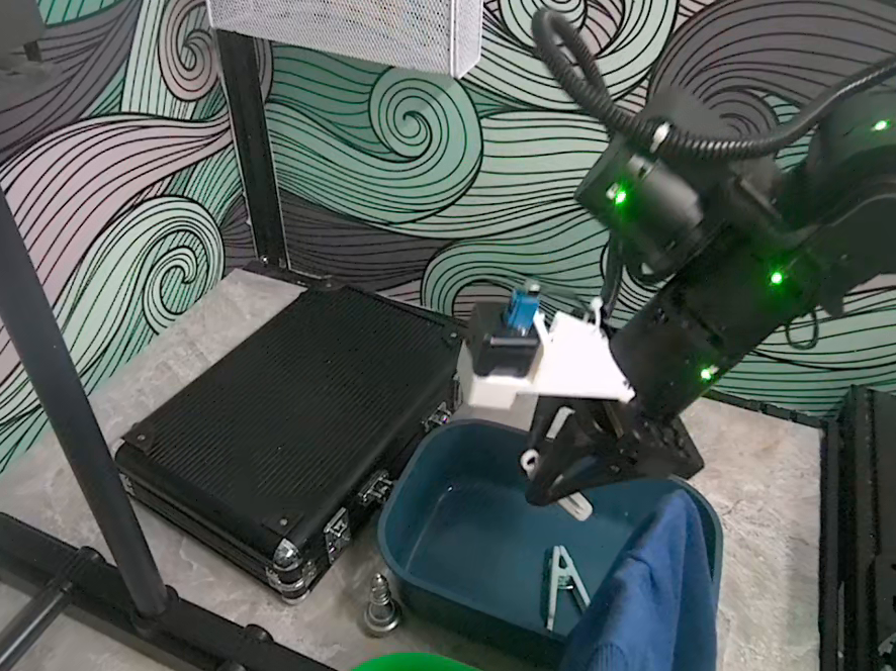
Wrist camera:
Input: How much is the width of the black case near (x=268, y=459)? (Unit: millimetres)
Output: 285 millimetres
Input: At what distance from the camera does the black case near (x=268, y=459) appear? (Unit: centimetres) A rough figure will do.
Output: 56 centimetres
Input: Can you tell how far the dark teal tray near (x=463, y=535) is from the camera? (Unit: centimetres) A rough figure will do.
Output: 58 centimetres
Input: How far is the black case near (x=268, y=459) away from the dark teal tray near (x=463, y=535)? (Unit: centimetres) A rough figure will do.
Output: 17 centimetres
